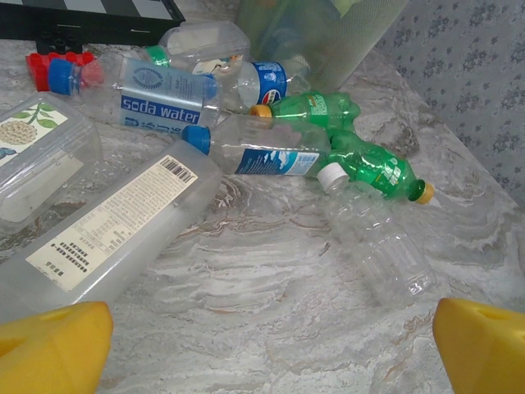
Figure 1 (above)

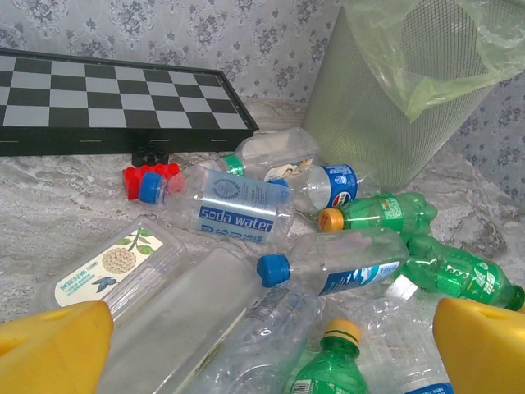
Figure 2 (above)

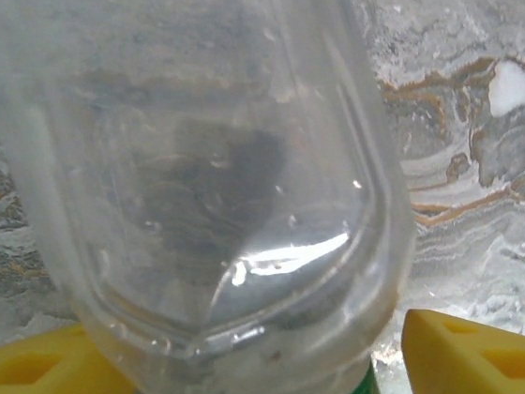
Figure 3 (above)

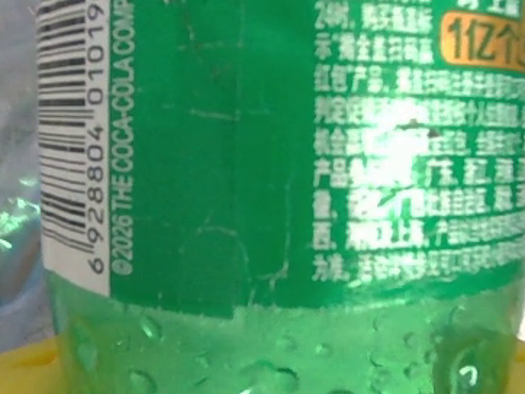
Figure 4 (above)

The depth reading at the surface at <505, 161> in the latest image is 6.2 centimetres.
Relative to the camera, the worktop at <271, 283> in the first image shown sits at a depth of 30.4 centimetres.
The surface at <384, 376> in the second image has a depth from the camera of 27.2 centimetres.
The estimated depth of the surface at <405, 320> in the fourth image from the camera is 5.9 centimetres.
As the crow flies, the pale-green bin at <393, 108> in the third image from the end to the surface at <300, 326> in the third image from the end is 28.9 centimetres.
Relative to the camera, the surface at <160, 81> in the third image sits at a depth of 10.1 centimetres.
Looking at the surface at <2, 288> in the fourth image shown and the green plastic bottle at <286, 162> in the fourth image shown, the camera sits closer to the green plastic bottle at <286, 162> in the fourth image shown.
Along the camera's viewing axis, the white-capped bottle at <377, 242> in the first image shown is 32.0 centimetres out.
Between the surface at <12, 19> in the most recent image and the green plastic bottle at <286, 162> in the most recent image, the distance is 12.9 centimetres.
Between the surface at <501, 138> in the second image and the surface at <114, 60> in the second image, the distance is 79.5 centimetres.
